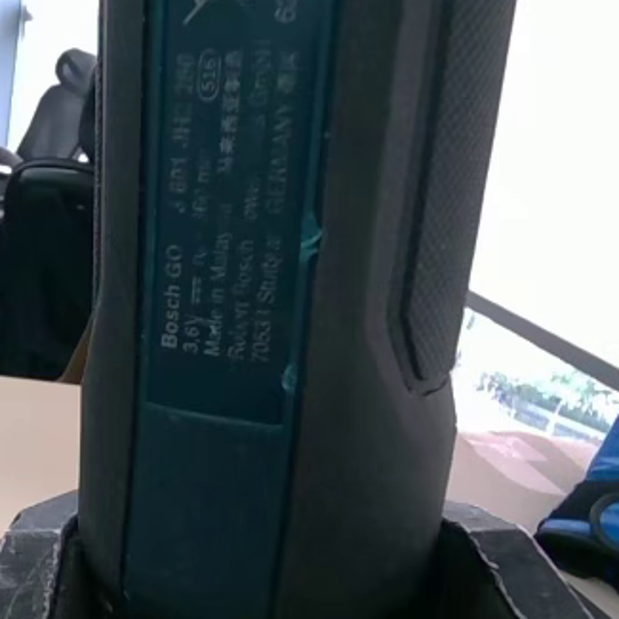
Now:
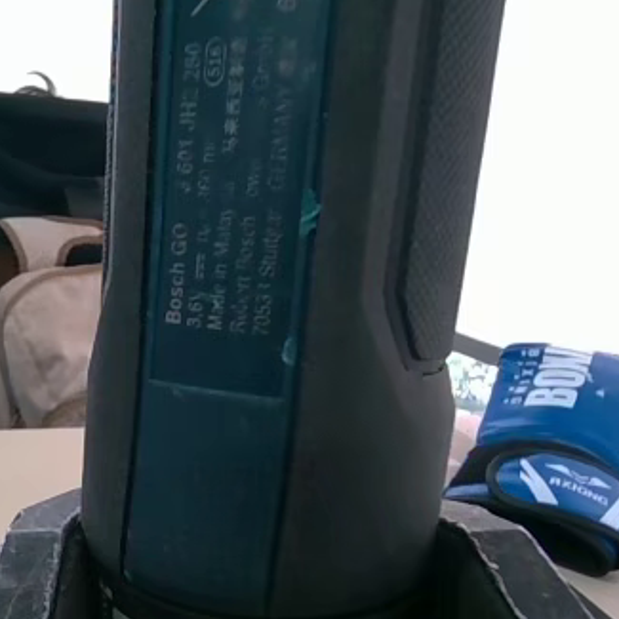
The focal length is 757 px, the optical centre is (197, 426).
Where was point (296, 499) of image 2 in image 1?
moved
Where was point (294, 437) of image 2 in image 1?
moved
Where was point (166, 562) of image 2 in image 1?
on the gripper
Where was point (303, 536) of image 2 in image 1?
moved
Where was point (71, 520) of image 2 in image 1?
on the gripper
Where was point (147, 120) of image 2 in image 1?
on the gripper
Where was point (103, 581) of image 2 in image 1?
on the gripper
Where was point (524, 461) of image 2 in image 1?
out of view
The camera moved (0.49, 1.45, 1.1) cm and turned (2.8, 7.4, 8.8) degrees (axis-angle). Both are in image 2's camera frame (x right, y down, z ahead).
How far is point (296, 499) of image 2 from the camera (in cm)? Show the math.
Same point in image 1: it moved, so can't triangulate
Depth ≈ 6.7 cm
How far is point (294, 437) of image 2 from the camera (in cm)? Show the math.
Same point in image 1: it moved, so can't triangulate
Depth ≈ 6.5 cm
